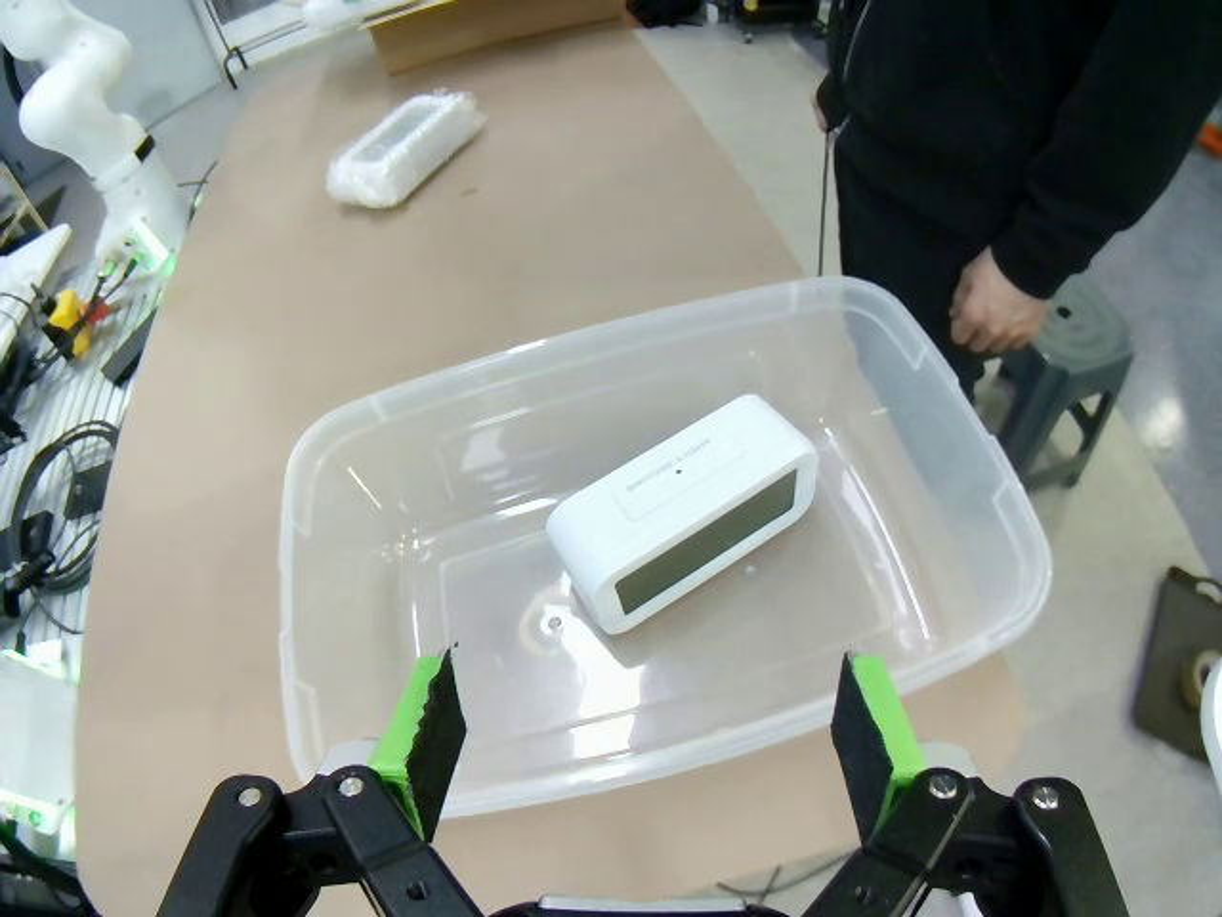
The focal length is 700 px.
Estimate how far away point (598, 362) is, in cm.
35.2
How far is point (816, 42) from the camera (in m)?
2.465
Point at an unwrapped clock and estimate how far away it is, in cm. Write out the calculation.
Position in the image: (684, 507)
Endpoints: (572, 580), (806, 439)
Apparent size = √((806 − 572)² + (580 − 439)²) = 273 px
Actual size ≈ 13.2 cm
Distance = focal length × actual size ÷ apparent size = 700 × 13.2 ÷ 273 = 33.8 cm
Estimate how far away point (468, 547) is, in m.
0.405
